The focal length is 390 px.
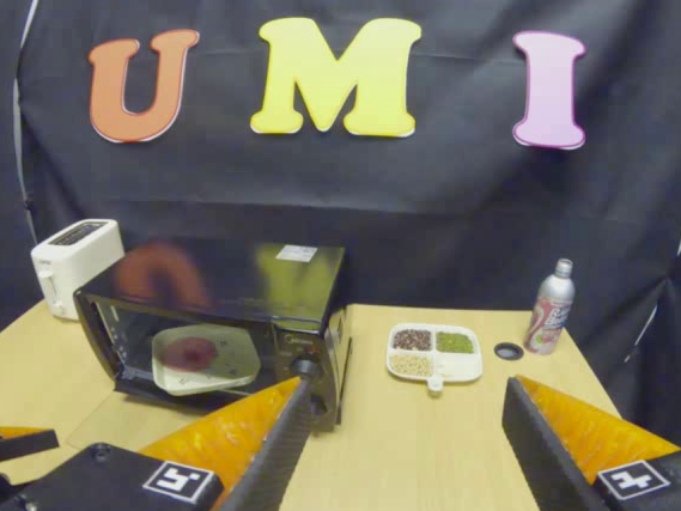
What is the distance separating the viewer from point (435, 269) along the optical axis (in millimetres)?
829

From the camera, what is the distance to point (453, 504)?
329mm

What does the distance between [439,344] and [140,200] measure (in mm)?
759

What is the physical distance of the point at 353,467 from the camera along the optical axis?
1.315ft

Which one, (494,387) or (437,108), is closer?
(494,387)

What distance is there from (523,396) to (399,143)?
69.5 centimetres

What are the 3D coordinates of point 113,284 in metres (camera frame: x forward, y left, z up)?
(0.460, 0.316, -0.048)

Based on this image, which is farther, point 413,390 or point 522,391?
point 413,390

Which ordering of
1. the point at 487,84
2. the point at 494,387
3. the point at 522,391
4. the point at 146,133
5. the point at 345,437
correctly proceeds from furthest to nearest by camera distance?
the point at 146,133
the point at 487,84
the point at 494,387
the point at 345,437
the point at 522,391

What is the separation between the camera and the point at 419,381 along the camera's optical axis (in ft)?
1.84

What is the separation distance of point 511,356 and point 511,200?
0.37 metres

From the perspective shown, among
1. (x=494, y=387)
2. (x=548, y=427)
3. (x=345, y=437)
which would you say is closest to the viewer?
(x=548, y=427)

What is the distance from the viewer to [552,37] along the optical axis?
580 millimetres

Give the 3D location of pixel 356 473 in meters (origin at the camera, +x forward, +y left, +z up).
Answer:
(0.391, -0.007, -0.296)

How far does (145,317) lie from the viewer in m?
0.54

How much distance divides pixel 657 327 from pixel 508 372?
1.936 feet

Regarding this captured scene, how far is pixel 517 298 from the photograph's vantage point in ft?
2.69

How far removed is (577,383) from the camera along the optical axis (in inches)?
19.87

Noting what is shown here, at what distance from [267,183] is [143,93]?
39.3 centimetres

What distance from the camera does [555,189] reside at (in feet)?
2.33

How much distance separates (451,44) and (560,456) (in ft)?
2.62

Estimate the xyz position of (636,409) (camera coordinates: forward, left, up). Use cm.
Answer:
(76.8, -81.5, -52.7)

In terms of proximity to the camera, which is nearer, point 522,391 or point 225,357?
point 522,391
